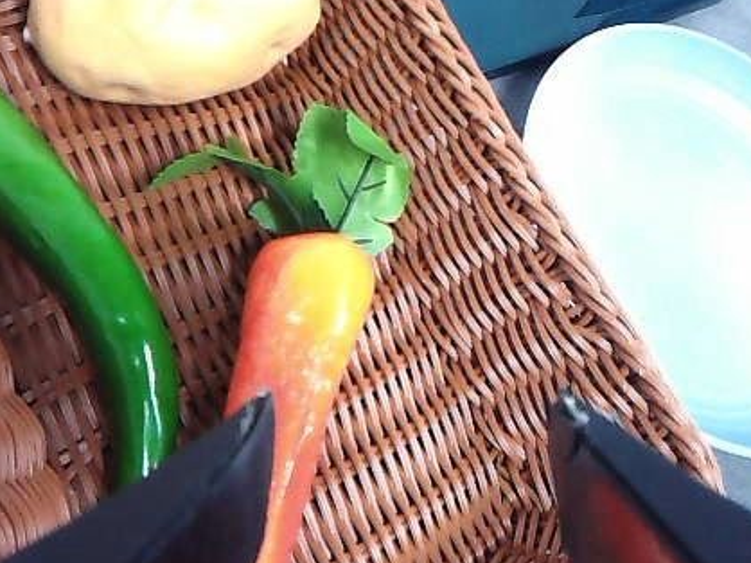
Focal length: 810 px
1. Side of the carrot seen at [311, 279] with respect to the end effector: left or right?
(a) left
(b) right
a
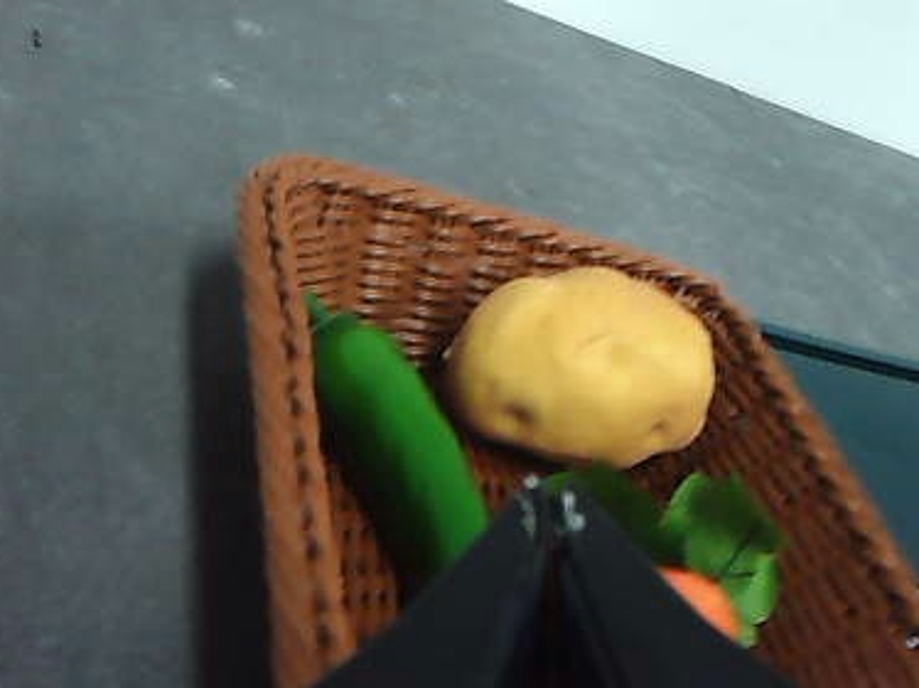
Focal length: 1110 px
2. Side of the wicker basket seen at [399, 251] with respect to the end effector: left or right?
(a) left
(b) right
a
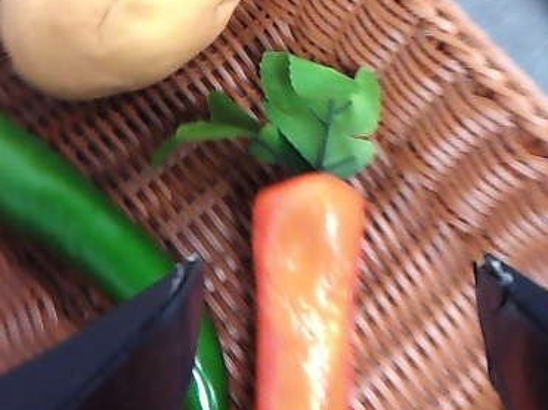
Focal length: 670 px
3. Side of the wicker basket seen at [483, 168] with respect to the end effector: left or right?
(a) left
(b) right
b
